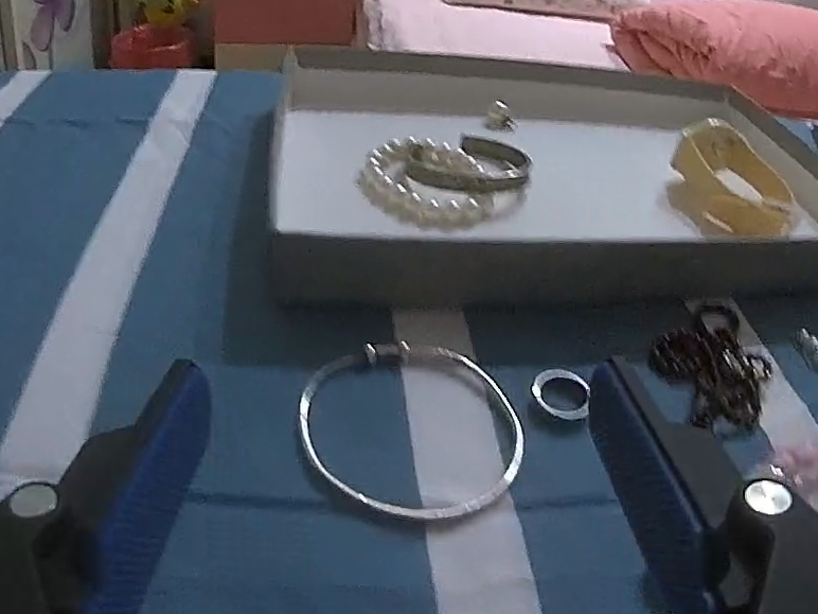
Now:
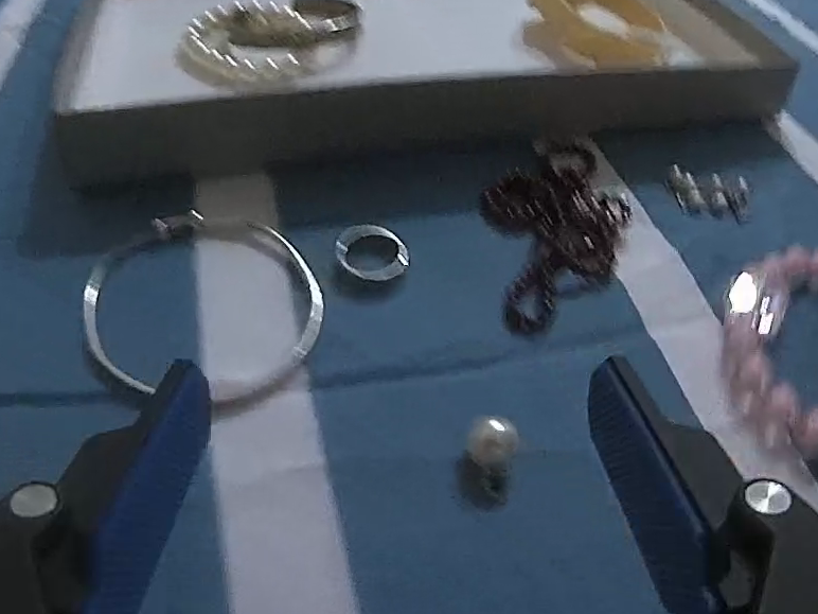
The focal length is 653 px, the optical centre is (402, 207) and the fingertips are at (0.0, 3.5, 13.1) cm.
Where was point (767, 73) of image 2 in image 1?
out of view
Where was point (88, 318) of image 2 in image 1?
[302, 429]
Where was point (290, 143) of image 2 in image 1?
[480, 285]
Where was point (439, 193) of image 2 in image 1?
[609, 342]
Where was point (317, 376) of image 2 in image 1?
[521, 501]
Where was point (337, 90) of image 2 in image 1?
[525, 243]
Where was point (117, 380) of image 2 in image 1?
[338, 491]
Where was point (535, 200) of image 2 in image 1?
[695, 356]
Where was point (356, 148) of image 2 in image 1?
[541, 296]
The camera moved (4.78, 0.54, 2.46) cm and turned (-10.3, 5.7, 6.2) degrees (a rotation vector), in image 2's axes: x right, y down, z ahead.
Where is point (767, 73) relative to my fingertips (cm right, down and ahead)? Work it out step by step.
Same point in image 1: out of view, so can't triangulate
Estimated depth ~ 26.7 cm
Right of the camera ~ 17.1 cm
Down from the camera ~ -6.3 cm
From the fingertips = (right, down, depth) - fingertips = (17.1, -6.3, 26.7) - (0.0, 3.5, 13.1) = (17.1, -9.8, 13.6) cm
Between the fingers? no
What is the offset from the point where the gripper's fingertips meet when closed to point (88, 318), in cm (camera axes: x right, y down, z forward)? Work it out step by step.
Same point in image 1: (302, 429)
Lens distortion: too large to triangulate
Estimated depth ~ 17.4 cm
Right of the camera ~ -9.2 cm
Down from the camera ~ 3.3 cm
From the fingertips = (right, down, depth) - fingertips = (-9.2, 3.3, 17.4) - (0.0, 3.5, 13.1) = (-9.2, -0.2, 4.3) cm
Between the fingers? no
